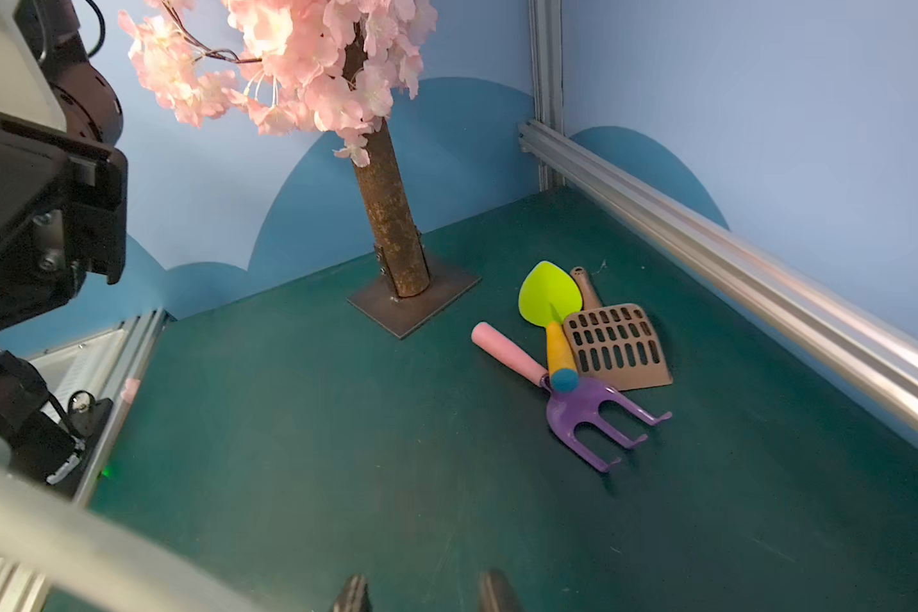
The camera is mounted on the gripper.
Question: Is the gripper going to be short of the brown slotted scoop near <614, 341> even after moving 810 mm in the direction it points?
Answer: No.

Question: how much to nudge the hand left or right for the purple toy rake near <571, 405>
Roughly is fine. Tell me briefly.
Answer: Looks like 142 mm to the right.

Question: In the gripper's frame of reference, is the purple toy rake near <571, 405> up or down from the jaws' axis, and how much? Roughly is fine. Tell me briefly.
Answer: It's 129 mm down in the gripper's frame.

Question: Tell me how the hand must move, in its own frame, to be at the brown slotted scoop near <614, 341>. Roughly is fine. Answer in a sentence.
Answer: Move 195 mm to the right, 91 mm down and 334 mm forward.

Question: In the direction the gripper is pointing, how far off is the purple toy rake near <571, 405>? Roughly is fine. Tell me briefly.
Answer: Approx. 282 mm.

